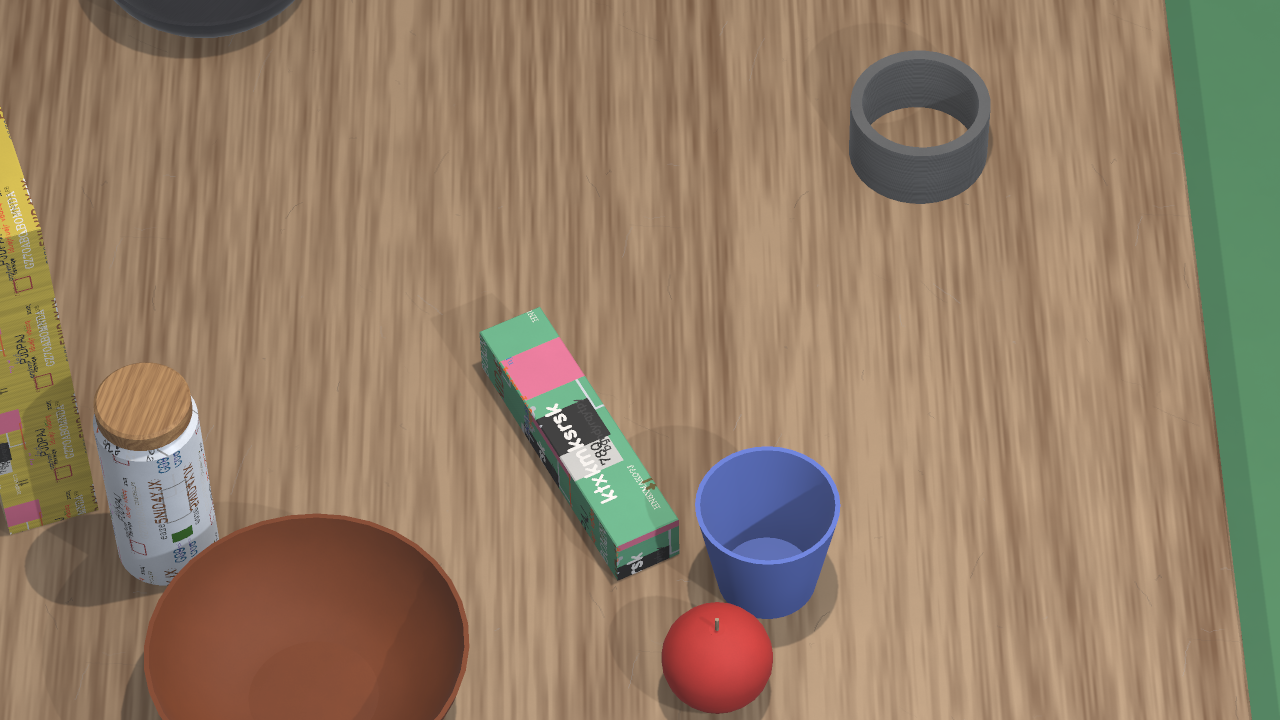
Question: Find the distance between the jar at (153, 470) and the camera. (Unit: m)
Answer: 2.48

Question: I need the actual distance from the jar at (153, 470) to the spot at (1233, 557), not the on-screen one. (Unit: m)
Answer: 1.25

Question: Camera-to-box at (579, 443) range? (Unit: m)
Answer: 2.59

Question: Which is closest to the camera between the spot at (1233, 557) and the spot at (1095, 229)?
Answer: spot at (1095, 229)

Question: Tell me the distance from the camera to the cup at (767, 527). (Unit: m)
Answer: 2.58

